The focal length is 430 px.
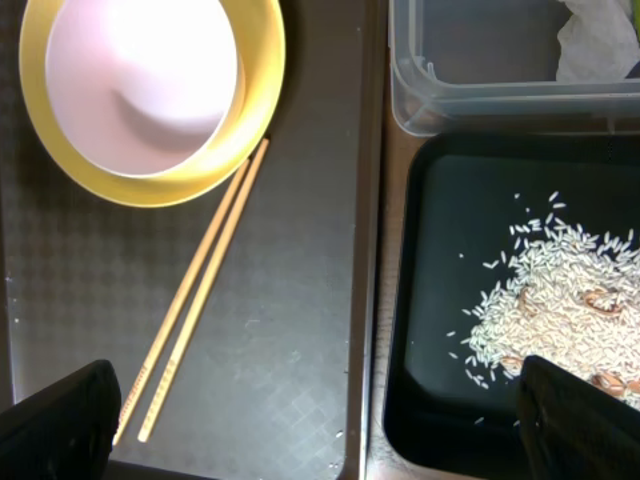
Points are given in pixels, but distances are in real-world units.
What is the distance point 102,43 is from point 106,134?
0.060 meters

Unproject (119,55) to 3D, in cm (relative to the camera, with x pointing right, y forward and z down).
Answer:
(-13.4, 28.3, -12.4)

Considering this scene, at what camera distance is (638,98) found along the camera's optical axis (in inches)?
8.23

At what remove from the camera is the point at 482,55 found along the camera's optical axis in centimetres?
24.9

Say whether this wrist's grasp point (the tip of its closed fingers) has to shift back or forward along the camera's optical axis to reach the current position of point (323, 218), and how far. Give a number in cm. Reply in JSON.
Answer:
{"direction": "forward", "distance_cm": 18.5}

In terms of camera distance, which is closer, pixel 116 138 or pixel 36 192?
pixel 116 138

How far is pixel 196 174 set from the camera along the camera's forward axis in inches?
11.11

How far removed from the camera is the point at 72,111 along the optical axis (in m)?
0.260

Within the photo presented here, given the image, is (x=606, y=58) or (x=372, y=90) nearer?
(x=606, y=58)

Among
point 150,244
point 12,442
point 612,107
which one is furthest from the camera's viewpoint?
point 150,244

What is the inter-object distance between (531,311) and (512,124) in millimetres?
110

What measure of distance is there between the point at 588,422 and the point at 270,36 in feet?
0.837

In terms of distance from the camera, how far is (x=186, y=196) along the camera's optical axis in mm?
279

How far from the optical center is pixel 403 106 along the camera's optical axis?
256 mm

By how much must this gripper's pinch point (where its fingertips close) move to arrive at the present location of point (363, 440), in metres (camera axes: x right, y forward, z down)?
(0.032, 0.195, 0.100)

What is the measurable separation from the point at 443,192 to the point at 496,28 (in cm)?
9.6

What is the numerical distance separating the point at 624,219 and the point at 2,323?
0.445 m

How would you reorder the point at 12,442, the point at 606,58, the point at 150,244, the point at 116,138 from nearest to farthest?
1. the point at 12,442
2. the point at 606,58
3. the point at 116,138
4. the point at 150,244

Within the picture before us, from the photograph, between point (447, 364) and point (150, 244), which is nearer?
point (447, 364)

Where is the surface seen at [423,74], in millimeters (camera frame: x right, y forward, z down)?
(39, 163, -62)

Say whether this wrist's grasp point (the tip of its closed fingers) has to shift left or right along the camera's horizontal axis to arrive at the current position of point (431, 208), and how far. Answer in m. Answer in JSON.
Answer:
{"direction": "right", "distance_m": 0.071}

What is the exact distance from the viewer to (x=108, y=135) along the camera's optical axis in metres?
0.273

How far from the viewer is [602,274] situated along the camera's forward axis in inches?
9.91

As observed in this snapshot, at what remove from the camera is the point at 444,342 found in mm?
276

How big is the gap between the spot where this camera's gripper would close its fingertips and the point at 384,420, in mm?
174

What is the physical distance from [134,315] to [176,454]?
0.362 feet

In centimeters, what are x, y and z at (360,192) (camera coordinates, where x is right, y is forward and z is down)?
(2.6, 27.3, -3.0)
